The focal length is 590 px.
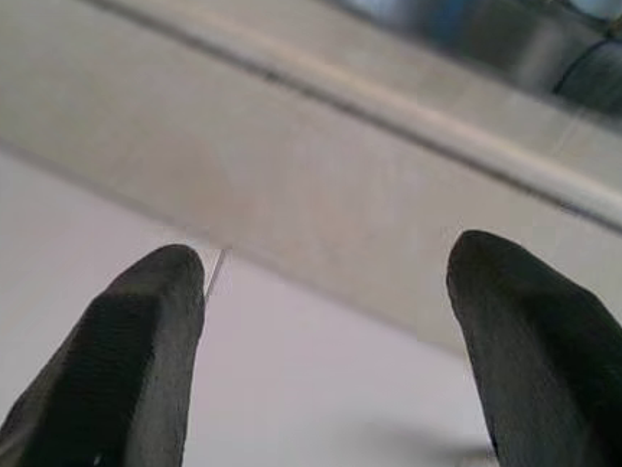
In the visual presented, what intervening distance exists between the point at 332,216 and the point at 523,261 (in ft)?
0.415

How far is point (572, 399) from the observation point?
6.5 centimetres

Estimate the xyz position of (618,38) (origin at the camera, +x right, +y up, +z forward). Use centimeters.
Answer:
(29.8, 19.1, 58.2)

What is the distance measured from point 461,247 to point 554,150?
120 millimetres

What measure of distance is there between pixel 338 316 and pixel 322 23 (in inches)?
4.62

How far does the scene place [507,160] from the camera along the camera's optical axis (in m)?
0.193

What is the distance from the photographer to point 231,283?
0.814 feet

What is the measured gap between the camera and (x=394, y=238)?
0.703 feet

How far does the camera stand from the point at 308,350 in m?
0.257

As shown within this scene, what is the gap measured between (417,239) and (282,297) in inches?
2.56

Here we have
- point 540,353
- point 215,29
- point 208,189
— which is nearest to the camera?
point 540,353

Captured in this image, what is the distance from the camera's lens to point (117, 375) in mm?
60

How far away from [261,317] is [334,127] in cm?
9.7

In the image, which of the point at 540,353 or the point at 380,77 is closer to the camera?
the point at 540,353

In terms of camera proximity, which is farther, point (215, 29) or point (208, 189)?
point (208, 189)

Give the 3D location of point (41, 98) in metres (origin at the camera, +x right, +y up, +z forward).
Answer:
(-0.102, 0.051, 0.214)

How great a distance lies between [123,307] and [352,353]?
0.190 m

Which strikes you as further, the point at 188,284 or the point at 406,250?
the point at 406,250

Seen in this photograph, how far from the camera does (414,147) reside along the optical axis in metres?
0.195

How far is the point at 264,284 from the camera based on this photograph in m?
0.244

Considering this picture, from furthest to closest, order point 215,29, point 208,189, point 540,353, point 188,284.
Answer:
1. point 208,189
2. point 215,29
3. point 188,284
4. point 540,353

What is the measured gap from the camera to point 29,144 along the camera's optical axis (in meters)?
0.227

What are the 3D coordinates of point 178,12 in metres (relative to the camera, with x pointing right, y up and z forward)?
(-0.044, 0.073, 0.190)
